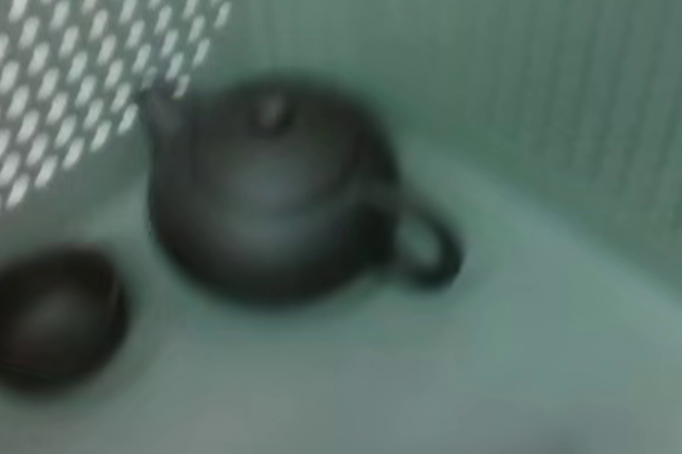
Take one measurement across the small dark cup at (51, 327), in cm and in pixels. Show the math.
Real span ~ 4.2 cm
Edges: (17, 260), (78, 381)
Apparent span = sqrt((78 - 17)**2 + (381 - 260)**2) = 136 px
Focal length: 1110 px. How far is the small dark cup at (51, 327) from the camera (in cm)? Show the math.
Depth = focal length * real span / apparent span = 1110 * 4.2 / 136 = 34.3 cm
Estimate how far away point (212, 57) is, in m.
0.385
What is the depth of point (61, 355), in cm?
34.6
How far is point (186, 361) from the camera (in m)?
0.354
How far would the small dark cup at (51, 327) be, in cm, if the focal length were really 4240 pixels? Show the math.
Depth = focal length * real span / apparent span = 4240 * 4.2 / 136 = 130.9 cm
